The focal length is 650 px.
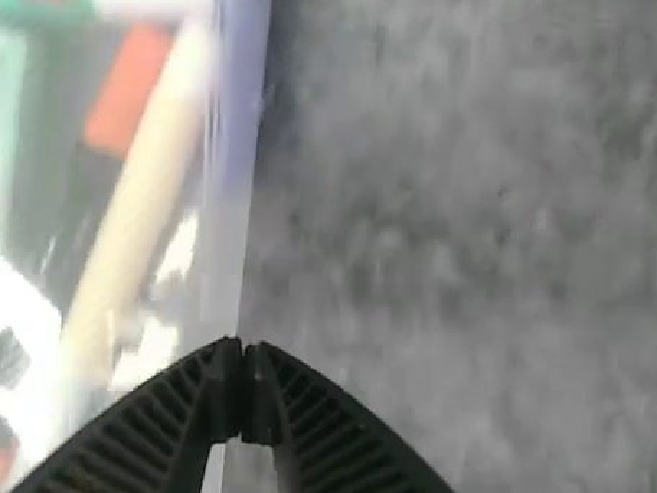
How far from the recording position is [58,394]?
14.6 cm

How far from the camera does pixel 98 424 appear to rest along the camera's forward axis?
0.099 metres

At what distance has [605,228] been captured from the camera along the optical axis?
0.147 metres

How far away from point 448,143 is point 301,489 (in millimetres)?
81

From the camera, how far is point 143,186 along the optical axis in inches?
5.18

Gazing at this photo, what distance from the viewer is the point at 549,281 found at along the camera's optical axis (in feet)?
0.492

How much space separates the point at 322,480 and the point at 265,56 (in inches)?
3.32

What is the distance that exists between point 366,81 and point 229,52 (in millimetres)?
29

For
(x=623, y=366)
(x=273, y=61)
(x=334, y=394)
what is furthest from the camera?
(x=623, y=366)

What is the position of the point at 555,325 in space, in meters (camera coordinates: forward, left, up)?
(0.153, -0.052, -0.018)

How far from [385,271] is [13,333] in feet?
0.276

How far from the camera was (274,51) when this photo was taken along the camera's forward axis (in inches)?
5.26

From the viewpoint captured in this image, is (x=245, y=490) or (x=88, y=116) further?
(x=245, y=490)

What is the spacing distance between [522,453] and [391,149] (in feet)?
0.270

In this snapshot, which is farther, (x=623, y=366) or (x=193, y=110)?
(x=623, y=366)

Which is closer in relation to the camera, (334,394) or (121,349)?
(334,394)

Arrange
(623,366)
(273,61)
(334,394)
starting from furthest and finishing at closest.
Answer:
(623,366), (273,61), (334,394)

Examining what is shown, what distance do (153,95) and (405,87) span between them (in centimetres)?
5.2

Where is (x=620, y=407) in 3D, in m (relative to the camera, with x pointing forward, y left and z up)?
(0.160, -0.070, -0.038)

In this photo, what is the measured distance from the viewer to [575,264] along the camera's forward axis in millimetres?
149

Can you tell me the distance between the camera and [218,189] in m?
0.138

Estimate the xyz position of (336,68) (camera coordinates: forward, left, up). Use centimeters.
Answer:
(13.5, -0.2, 3.7)

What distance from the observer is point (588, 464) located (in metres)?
0.164
